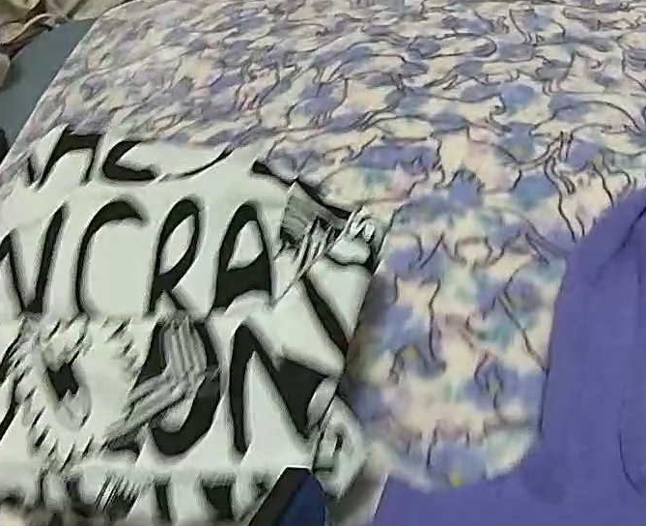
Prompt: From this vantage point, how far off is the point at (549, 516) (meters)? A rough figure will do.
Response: Approx. 0.36 m

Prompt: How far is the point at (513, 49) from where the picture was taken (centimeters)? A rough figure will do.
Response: Approx. 73 cm

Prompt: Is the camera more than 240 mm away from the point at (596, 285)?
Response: Yep

